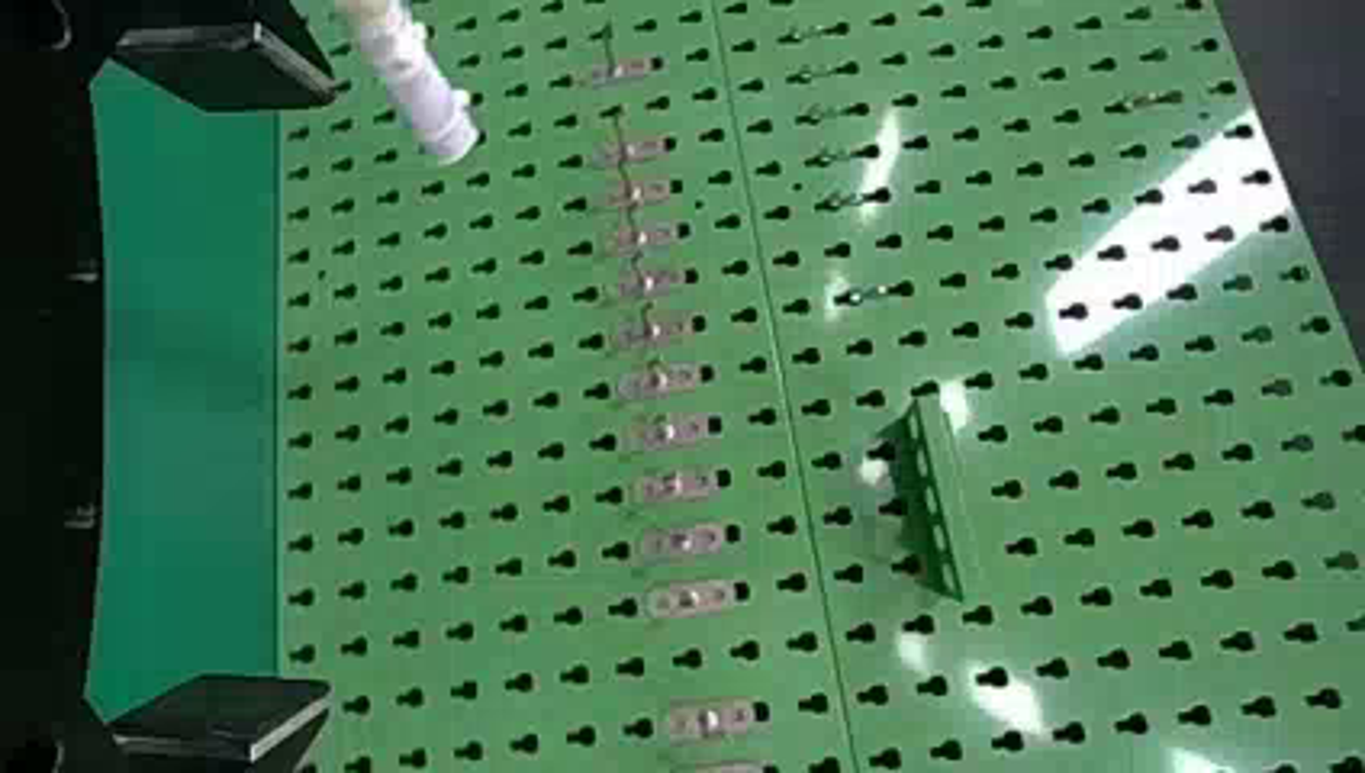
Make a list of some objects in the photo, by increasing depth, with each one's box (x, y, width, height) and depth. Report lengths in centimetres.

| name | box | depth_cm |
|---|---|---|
| white plastic tube | [335, 0, 145, 164] | 38.2 |
| green metal bracket | [892, 399, 83, 203] | 55.7 |
| green pegboard | [280, 0, 1085, 773] | 65.2 |

